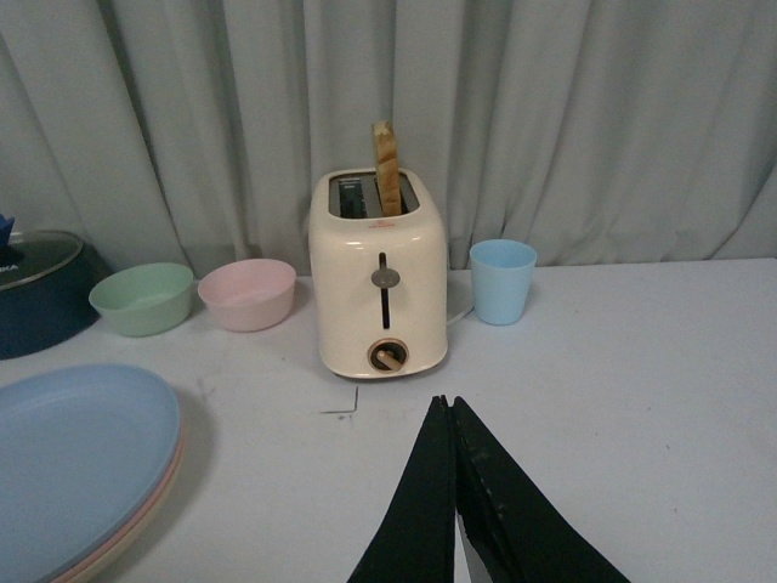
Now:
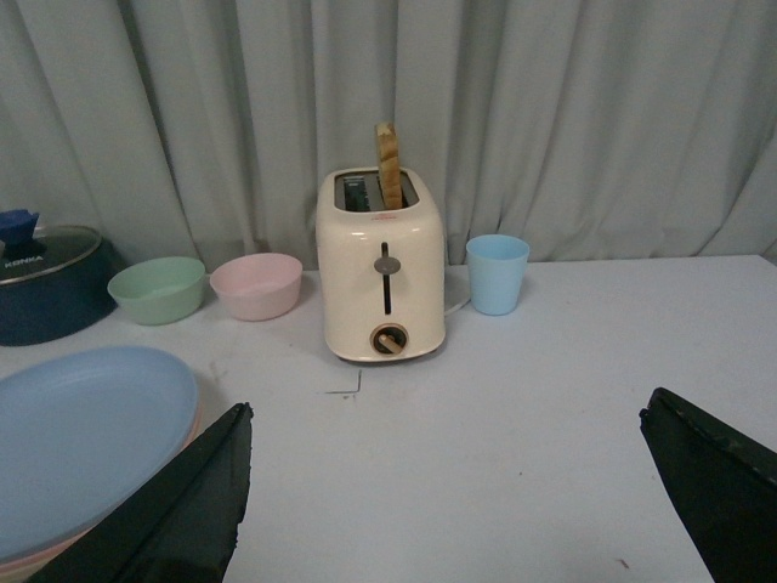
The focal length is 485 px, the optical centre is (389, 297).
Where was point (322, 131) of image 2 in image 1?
[316, 130]
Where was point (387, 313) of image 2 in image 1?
[386, 328]
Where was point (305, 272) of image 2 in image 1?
[299, 278]
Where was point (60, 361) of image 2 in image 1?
[34, 379]
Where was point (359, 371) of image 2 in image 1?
[356, 388]
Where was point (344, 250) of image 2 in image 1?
[339, 261]
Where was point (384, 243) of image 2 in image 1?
[381, 253]
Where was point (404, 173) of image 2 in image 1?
[404, 174]
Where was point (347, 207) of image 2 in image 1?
[343, 212]
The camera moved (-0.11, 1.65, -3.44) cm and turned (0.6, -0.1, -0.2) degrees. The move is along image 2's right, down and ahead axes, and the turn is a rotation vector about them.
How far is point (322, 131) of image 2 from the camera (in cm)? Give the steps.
Same point in image 1: (316, 130)
Lens distortion: small
With the camera's turn undone = (316, 130) rotated by (-0.6, 0.1, 0.2) degrees = (318, 135)
Parallax in x = 318 - 322 = -4 px, too small to triangulate
Depth by eye ~ 59.4 cm
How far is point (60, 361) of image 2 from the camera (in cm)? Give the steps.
Same point in image 1: (34, 379)
Lens distortion: small
With the camera's turn undone = (34, 379) rotated by (-0.6, 0.1, 0.2) degrees = (34, 383)
Parallax in x = 34 - 60 = -26 px
Pixels from centre = 34 - 389 = -355 px
Depth = (focal length * move right - pixels from centre * move ahead) / parallax = (485 * (-0.11) - (-355) * (-3.44)) / (-26) = (-53.35 - 1221.2) / (-26) = -1274.55 / (-26) = 49.0 cm
